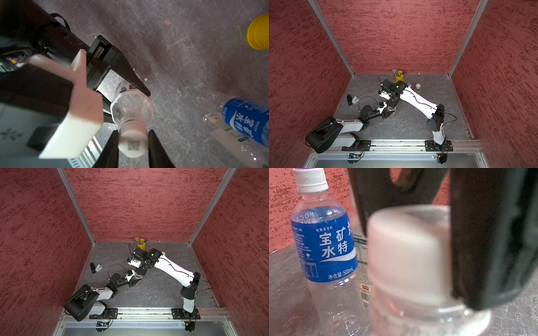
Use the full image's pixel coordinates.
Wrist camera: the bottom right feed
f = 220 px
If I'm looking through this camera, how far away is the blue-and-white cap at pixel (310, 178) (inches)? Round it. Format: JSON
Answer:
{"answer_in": 10}
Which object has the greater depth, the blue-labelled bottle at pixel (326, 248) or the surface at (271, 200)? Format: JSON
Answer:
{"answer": "surface at (271, 200)"}
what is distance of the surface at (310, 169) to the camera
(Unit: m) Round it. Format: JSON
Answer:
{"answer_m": 0.24}
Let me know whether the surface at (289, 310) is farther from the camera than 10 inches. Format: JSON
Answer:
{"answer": true}
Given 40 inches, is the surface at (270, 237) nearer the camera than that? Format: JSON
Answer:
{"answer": true}
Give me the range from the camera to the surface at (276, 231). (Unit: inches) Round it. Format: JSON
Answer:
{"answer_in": 24}
